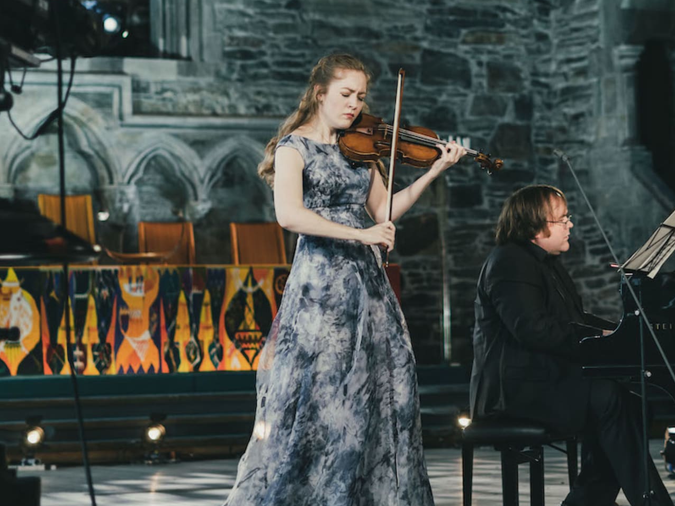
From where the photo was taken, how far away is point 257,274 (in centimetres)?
1069

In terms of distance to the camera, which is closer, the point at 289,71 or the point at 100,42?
the point at 100,42

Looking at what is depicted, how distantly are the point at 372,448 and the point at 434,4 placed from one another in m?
8.78

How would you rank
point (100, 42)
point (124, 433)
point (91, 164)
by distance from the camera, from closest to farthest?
point (100, 42)
point (124, 433)
point (91, 164)

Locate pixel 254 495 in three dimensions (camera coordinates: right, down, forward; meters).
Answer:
(-0.22, 0.65, 4.28)

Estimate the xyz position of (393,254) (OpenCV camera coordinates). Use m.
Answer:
(0.44, 0.01, 12.44)

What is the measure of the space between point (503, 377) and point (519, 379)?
6 cm

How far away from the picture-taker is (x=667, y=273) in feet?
15.2

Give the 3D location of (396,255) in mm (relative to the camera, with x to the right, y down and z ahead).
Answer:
(466, 23, 12403)

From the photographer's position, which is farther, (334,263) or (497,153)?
(497,153)

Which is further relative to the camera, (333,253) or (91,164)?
(91,164)

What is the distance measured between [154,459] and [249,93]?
12.8ft

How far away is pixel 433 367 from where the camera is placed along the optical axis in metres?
10.5

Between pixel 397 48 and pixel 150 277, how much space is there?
330 cm

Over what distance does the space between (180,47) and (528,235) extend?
7266 millimetres

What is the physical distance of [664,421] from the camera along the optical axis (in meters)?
9.52

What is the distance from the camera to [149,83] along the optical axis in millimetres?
11821

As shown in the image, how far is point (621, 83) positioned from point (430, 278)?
2146mm

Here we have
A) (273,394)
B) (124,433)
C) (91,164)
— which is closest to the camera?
(273,394)

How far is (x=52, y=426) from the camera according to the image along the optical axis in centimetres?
884

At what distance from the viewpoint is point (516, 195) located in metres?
5.15

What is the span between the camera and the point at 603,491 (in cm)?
524

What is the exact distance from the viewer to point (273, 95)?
40.0 feet
